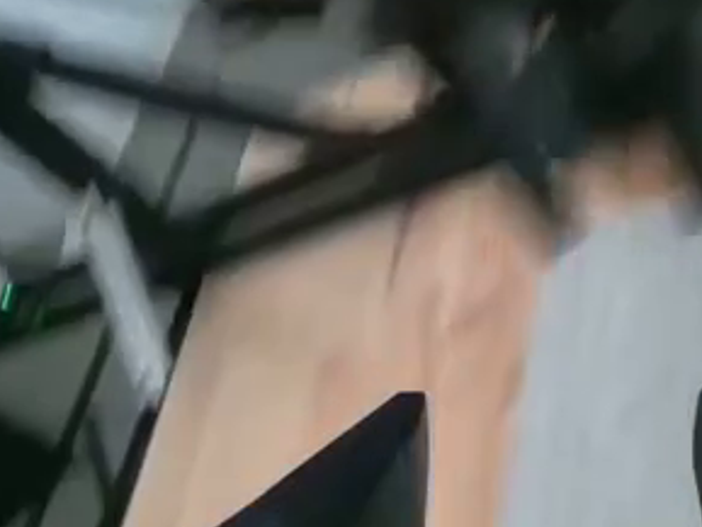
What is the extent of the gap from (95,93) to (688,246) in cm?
36.6

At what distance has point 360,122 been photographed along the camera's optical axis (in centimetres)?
53.4

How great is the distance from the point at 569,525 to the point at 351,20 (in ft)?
0.772

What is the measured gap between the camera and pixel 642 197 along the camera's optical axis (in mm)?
417

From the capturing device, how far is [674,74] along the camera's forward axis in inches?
7.29

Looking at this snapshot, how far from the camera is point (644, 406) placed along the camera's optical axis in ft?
1.117

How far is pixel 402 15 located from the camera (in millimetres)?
190

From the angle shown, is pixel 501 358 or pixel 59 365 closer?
pixel 501 358

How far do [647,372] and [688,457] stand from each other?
0.049 m

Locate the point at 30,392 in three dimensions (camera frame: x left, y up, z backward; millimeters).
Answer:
(261, -108, -705)

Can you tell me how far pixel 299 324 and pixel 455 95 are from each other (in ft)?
1.196

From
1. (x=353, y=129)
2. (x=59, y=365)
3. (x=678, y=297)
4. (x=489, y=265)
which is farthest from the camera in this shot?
(x=59, y=365)

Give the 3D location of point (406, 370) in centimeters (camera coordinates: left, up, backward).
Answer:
(-3.3, -6.1, -45.0)

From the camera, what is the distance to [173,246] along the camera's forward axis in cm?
62.7

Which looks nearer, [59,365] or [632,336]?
[632,336]

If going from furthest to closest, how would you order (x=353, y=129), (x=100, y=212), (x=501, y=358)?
(x=100, y=212), (x=353, y=129), (x=501, y=358)

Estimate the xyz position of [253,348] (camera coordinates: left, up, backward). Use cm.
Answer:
(6.3, -5.8, -55.2)

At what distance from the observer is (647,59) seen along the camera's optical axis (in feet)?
0.627

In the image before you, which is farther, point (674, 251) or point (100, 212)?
point (100, 212)

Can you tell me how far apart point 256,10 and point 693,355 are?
24.3 centimetres

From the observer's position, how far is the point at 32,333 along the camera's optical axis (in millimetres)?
758

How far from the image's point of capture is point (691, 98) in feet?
0.602

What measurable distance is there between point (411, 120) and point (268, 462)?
242 millimetres
